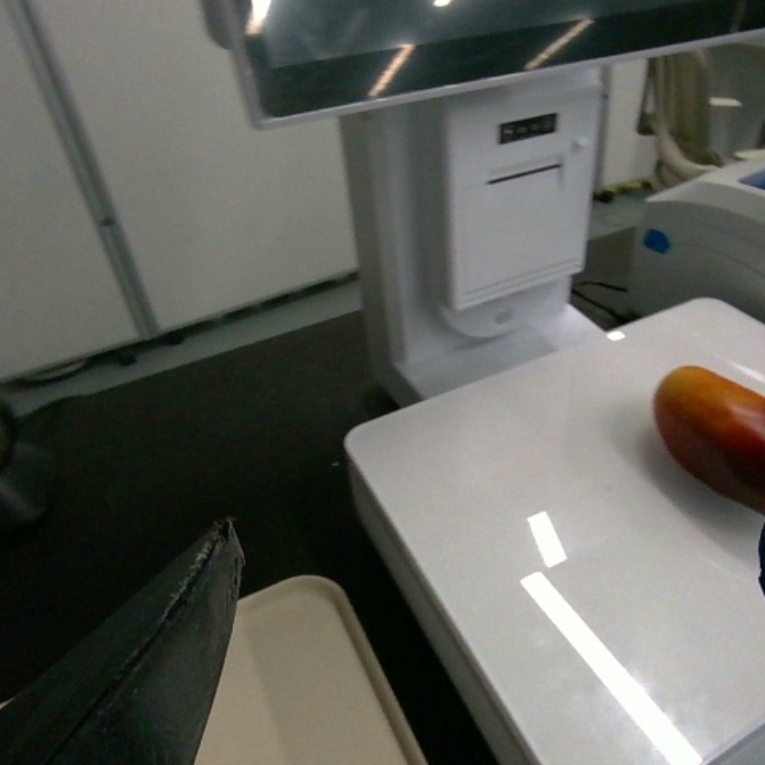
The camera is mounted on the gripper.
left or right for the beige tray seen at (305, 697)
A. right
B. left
B
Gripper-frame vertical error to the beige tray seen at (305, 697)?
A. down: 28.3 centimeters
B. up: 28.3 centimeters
A
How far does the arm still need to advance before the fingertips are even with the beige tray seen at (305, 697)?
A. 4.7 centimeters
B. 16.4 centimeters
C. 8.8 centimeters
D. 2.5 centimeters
B
